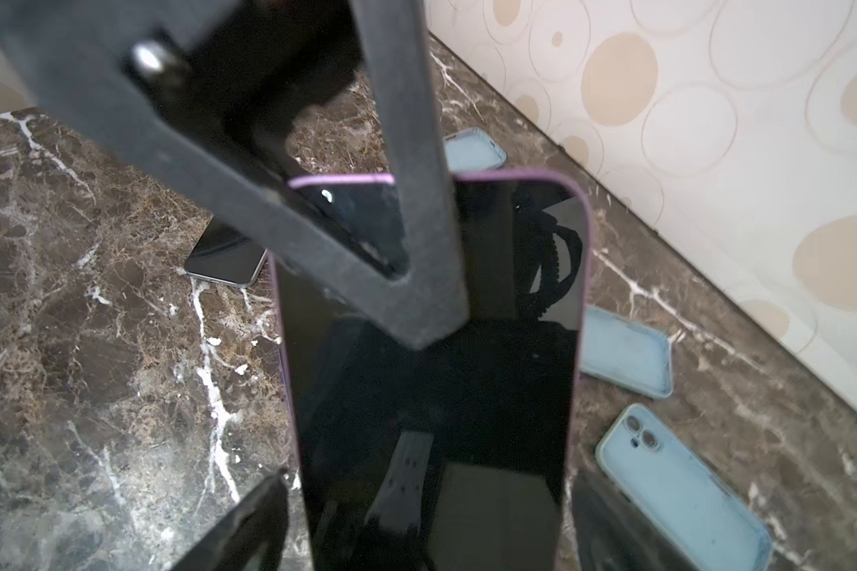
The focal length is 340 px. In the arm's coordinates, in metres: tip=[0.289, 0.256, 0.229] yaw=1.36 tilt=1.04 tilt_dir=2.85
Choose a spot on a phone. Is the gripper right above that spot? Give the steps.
Phone: at (211, 259)
Where the gripper would land: (426, 490)
Error right in the image ≈ -0.200 m
Error up in the image ≈ 0.216 m
Image right, in the arm's axes = (cos(yaw), sin(yaw)) = (cos(1.36), sin(1.36)) = (0.209, 0.978)
Image up, in the arm's axes = (-sin(yaw), cos(yaw)) = (-0.978, 0.209)
Move = error right × image right + error up × image up = -0.200 × (0.209, 0.978) + 0.216 × (-0.978, 0.209) = (-0.253, -0.150) m
Target = tip + move = (0.289, 0.256) + (-0.253, -0.150) = (0.036, 0.106) m
Distance to move = √((-0.253)² + (-0.150)²) = 0.294 m
Lined up (within 0.02 m)? 0.294 ≥ 0.02, so no
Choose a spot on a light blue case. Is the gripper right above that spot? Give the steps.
Light blue case: at (665, 479)
Where the gripper would land: (426, 490)
Error right in the image ≈ 0.250 m
Error up in the image ≈ 0.024 m
Image right, in the arm's axes = (cos(yaw), sin(yaw)) = (cos(1.36), sin(1.36)) = (0.209, 0.978)
Image up, in the arm's axes = (-sin(yaw), cos(yaw)) = (-0.978, 0.209)
Move = error right × image right + error up × image up = 0.250 × (0.209, 0.978) + 0.024 × (-0.978, 0.209) = (0.029, 0.250) m
Target = tip + move = (0.289, 0.256) + (0.029, 0.250) = (0.318, 0.506) m
Distance to move = √(0.029² + 0.250²) = 0.252 m
Lined up (within 0.02 m)? 0.252 ≥ 0.02, so no
